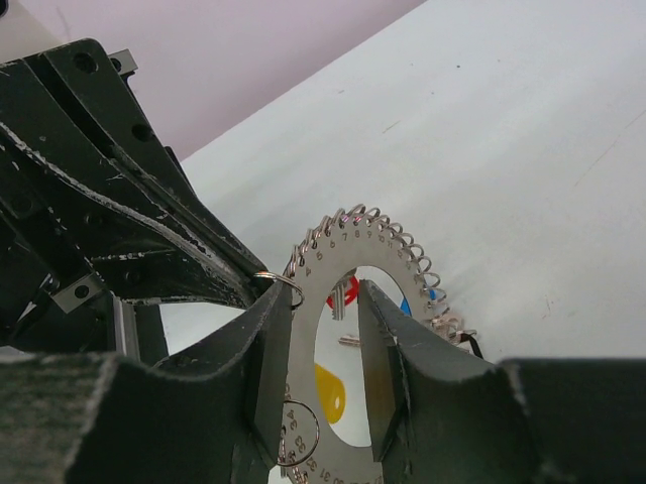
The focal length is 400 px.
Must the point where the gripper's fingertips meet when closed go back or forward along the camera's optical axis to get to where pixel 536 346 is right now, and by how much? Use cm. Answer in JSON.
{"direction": "forward", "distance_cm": 9.0}

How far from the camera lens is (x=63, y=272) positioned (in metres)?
0.17

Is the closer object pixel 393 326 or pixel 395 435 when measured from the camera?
pixel 395 435

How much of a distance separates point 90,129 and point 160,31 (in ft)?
1.57

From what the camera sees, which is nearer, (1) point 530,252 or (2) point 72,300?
(2) point 72,300

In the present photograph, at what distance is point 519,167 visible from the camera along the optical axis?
0.34 metres

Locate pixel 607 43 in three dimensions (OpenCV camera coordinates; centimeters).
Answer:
(28.2, -20.3, 39.5)

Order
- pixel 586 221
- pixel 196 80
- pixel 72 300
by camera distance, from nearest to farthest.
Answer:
pixel 72 300 < pixel 586 221 < pixel 196 80

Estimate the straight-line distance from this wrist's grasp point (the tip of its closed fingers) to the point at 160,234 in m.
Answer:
0.07

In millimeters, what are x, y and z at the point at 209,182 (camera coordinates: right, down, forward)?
(-159, -84, 529)

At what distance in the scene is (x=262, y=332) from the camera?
0.307 feet

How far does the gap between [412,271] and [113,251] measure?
0.483 feet

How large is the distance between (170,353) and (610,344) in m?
0.33

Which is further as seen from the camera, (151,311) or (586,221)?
(151,311)

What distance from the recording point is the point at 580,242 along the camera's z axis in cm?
27.1

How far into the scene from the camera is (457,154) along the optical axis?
0.38 m

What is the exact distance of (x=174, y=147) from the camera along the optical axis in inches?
24.63

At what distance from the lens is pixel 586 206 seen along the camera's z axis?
28.7 centimetres

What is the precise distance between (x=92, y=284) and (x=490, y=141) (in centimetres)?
34.3

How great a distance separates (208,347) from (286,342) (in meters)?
0.04

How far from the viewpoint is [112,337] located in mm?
381

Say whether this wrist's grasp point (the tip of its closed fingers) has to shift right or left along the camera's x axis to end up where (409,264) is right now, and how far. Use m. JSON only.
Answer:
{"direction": "right", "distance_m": 0.046}

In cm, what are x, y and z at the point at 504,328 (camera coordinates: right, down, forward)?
(11.4, 5.4, 25.3)

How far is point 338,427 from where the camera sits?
252 mm

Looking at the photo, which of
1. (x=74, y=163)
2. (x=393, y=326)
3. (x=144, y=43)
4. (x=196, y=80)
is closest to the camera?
(x=393, y=326)

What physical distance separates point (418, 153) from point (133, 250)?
30.6 cm

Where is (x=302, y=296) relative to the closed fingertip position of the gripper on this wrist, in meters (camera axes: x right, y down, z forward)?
(-0.008, 0.003, 0.001)
